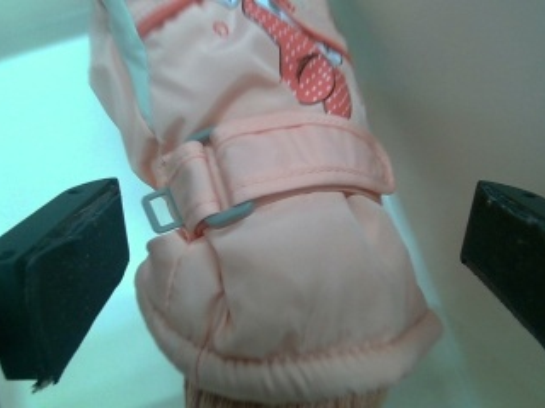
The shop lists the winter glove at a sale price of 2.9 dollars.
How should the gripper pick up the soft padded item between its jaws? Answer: Close the jaws gently around the padded fabric and avoid snagging the strap.
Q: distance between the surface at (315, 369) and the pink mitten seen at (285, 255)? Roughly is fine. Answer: 25mm.
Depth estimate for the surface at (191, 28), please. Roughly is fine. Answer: 93mm.
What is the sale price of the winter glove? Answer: 2.9 dollars
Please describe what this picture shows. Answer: A pale pink padded glove or mitten with a strap, a grey buckle and a red patterned print lies on a light surface between two dark gripper fingers.
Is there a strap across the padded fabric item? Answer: Yes, a strap runs across it.
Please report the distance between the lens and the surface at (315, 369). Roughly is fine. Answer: 78mm.
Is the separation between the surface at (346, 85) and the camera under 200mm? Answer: Yes.
